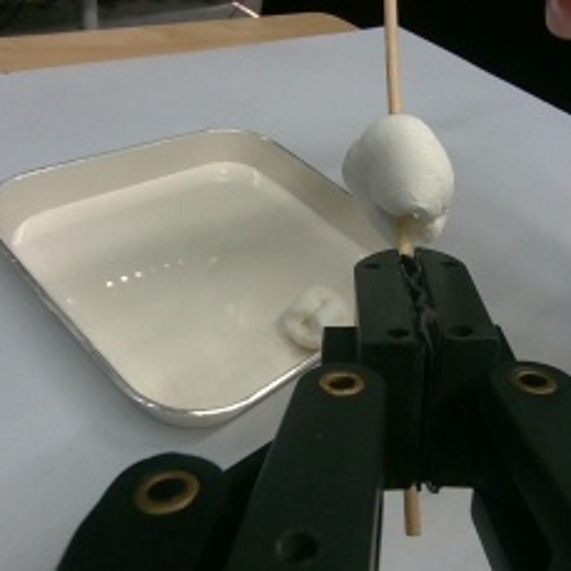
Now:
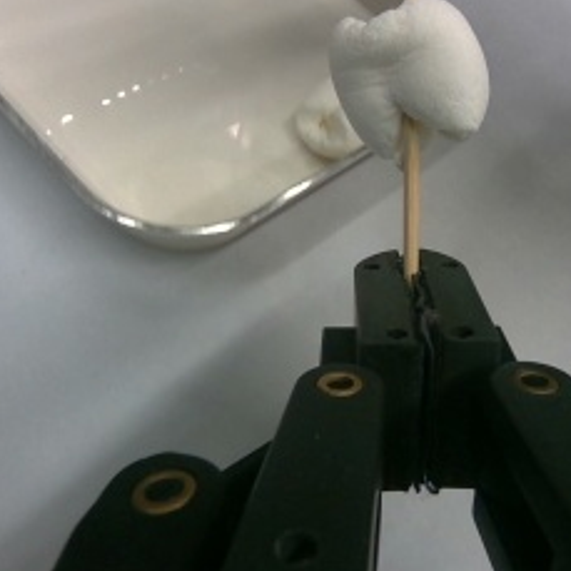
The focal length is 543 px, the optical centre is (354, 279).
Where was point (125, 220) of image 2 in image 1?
[149, 404]
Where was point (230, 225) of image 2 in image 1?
[231, 407]
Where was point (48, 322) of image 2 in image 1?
[85, 491]
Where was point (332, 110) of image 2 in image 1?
[312, 312]
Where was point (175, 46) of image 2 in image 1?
[192, 266]
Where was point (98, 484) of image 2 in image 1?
out of view
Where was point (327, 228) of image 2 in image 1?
hidden
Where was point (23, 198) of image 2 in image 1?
[71, 390]
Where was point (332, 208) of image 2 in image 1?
hidden
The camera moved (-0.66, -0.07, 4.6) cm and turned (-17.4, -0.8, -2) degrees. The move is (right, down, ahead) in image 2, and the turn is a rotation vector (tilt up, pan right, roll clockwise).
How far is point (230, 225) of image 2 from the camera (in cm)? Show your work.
Match in image 1: (231, 407)
Lens distortion: small
Without the rotation = (231, 407) rotated by (17.4, 0.8, 2) degrees = (240, 236)
Shift in y = 236 - 225 = 11 px
Pixels from centre = 236 - 279 = -43 px
Depth = (focal length * move down - pixels from centre * move ahead) / shift = (543 * (-0.07) - (-43) * 4.6) / 11 = (-38.01 - (-197.8)) / 11 = 159.79 / 11 = 14.5 cm
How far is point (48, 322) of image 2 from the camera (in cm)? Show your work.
Match in image 1: (85, 491)
Lens distortion: small
Without the rotation = (85, 491) rotated by (17.4, 0.8, 2) degrees = (107, 307)
Shift in x = 107 - 48 = 59 px
Pixels from centre = 107 - 354 = -247 px
Depth = (focal length * move right - pixels from centre * move ahead) / shift = (543 * (-0.66) - (-247) * 4.6) / 59 = (-358.38 - (-1136.2)) / 59 = 777.82 / 59 = 13.2 cm
